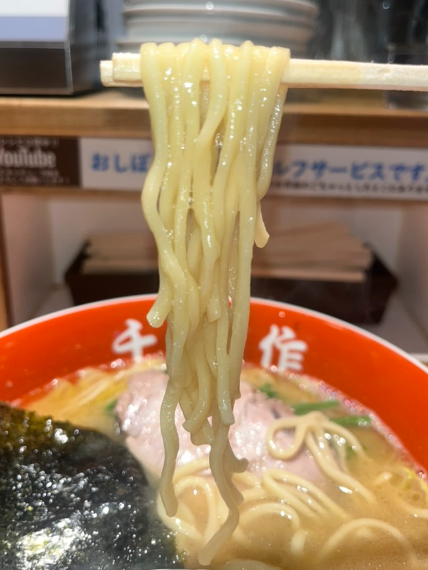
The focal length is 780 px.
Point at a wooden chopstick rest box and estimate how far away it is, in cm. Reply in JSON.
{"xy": [273, 272], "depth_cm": 60.6}
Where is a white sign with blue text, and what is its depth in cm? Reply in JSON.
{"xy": [115, 163], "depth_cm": 48.5}
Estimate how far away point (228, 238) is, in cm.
39.1
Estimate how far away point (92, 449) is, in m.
0.483
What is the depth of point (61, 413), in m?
0.530
